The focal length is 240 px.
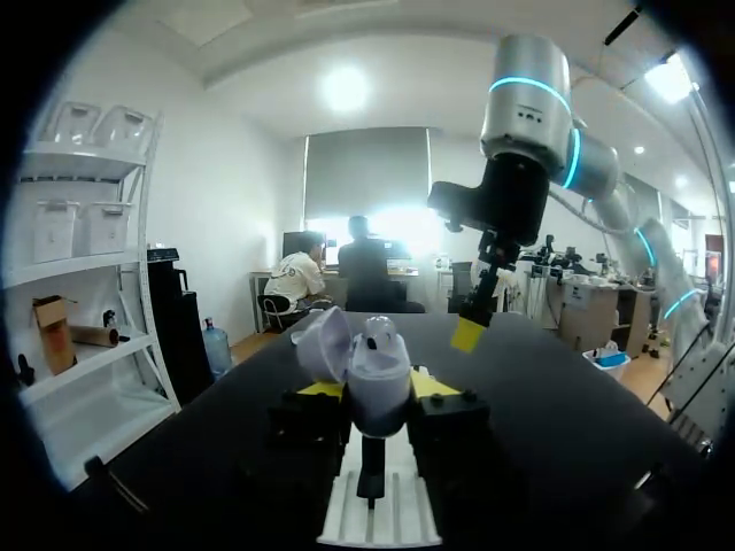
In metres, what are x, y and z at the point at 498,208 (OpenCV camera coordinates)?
(0.105, -0.063, 0.186)

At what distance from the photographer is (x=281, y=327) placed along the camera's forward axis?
5.873 ft

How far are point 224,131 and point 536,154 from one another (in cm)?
264.2

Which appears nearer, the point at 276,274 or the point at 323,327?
the point at 323,327

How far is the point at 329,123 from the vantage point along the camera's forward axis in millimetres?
2443

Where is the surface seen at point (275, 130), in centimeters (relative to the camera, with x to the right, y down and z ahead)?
(-130.8, -190.5, 242.0)

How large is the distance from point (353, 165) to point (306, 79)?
1.28 m

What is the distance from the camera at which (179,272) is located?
118.5 cm

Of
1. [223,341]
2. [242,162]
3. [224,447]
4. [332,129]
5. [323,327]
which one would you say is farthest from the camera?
[332,129]

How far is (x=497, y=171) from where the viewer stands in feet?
0.61

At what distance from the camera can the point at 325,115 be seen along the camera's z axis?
2249 millimetres

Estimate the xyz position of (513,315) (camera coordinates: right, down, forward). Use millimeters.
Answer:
(435, 111, 686)

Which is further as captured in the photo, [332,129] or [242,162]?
[332,129]

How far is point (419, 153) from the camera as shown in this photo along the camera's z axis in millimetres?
2597

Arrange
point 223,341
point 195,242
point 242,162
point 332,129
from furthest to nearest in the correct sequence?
point 332,129
point 242,162
point 195,242
point 223,341

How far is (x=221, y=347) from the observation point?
4.751ft

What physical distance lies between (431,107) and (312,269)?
2094 millimetres

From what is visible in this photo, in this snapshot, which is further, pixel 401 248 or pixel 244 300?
pixel 401 248

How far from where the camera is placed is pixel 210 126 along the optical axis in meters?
1.50

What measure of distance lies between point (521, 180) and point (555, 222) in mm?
3078

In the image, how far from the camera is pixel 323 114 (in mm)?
2211

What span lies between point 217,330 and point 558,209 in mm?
3792

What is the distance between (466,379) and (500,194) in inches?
11.03
